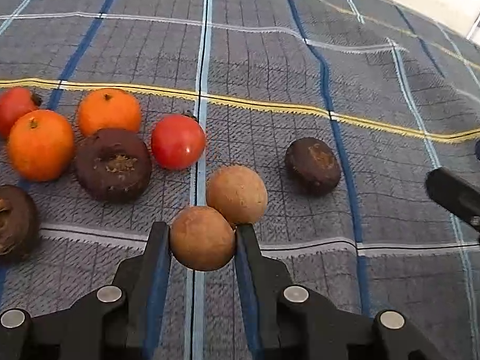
Which is bigger in real life, the round brown fruit located at 201,233 or the dark fruit located at 114,166?
[A] the round brown fruit [B] the dark fruit
B

camera-relative depth of the dark fruit located at 114,166 versus the round brown fruit located at 201,233: closer or farther?
[A] closer [B] farther
B

Going by the image alone, is the round brown fruit located at 201,233 on the right or the left of the dark fruit located at 114,166?
[A] right [B] left
A

Considering only the image's vertical axis, to reach the dark fruit located at 114,166, which way does the round brown fruit located at 201,233 need to move?
[A] down [B] up
B

